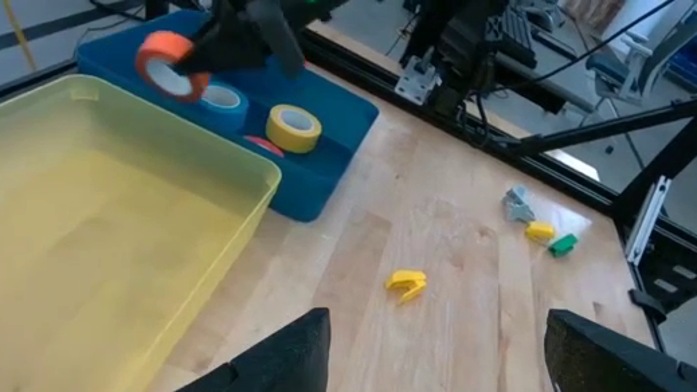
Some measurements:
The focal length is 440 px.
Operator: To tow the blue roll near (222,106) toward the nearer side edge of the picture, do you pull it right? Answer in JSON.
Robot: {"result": "no"}
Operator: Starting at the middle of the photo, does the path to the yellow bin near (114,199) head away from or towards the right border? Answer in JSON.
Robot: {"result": "away from"}
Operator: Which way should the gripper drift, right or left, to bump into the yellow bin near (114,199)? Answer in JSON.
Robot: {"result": "left"}
